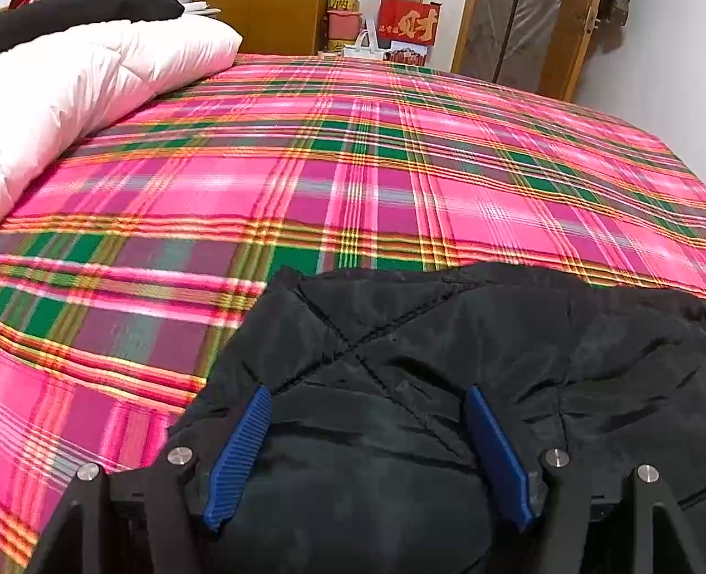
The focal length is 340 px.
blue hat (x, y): not in frame
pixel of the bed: (370, 166)
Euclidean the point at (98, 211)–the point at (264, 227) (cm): 18.6
